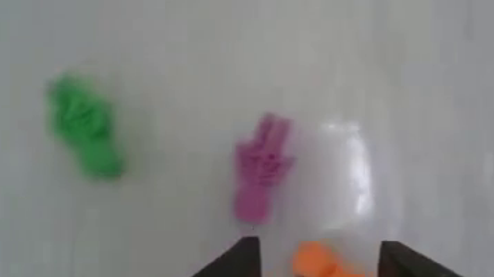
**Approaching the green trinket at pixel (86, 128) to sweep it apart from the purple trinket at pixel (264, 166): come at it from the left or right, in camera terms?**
right

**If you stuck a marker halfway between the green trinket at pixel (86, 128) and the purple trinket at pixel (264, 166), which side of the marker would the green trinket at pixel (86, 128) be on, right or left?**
left

